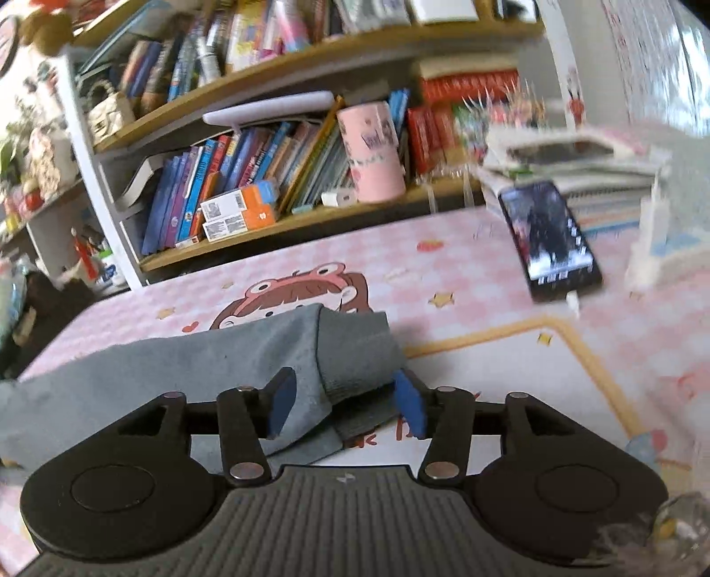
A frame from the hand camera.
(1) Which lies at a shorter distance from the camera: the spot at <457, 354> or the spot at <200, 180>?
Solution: spot at <457, 354>
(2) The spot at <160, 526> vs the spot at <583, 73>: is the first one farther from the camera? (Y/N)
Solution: N
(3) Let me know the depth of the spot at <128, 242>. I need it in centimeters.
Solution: 61.4
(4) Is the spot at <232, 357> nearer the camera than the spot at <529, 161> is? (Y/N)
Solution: Y
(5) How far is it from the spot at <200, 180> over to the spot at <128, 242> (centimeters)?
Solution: 22.0
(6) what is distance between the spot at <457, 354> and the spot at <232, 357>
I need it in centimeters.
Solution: 17.6
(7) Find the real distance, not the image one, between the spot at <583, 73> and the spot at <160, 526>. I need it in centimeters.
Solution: 74.0
